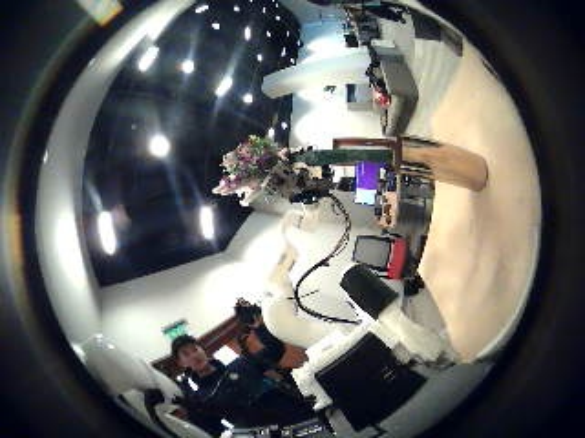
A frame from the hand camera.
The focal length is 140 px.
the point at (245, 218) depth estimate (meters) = 3.81
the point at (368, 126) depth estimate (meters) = 3.18
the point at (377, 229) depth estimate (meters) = 2.10
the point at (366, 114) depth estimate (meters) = 3.11
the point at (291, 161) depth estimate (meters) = 0.39
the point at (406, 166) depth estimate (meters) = 0.25
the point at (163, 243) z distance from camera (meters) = 2.01
